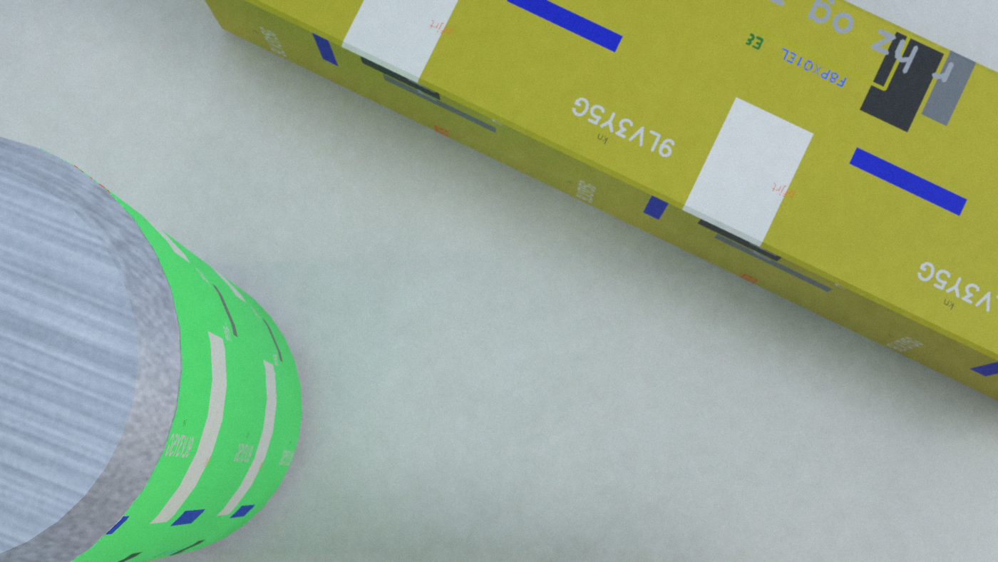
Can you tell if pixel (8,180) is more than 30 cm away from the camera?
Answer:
No.
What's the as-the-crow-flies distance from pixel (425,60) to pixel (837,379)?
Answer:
9.8 cm.
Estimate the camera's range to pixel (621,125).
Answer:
29.9 cm.
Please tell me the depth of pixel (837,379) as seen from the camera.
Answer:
33.3 cm.
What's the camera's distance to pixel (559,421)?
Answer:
33.3 cm.
